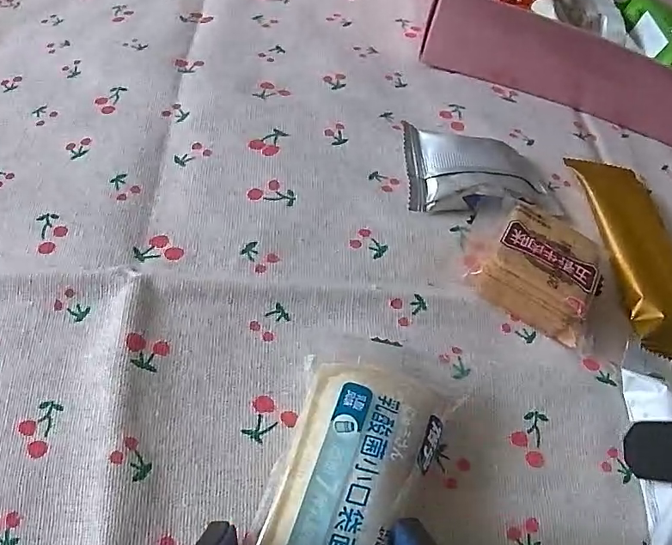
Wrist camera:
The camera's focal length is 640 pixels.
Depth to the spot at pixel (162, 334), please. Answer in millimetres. 191 mm
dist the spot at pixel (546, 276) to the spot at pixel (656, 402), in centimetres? 5.5 cm
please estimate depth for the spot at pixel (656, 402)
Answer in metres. 0.186 m
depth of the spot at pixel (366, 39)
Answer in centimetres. 31.1 cm
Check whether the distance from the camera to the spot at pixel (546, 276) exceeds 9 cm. yes
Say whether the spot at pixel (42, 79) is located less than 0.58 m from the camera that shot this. yes
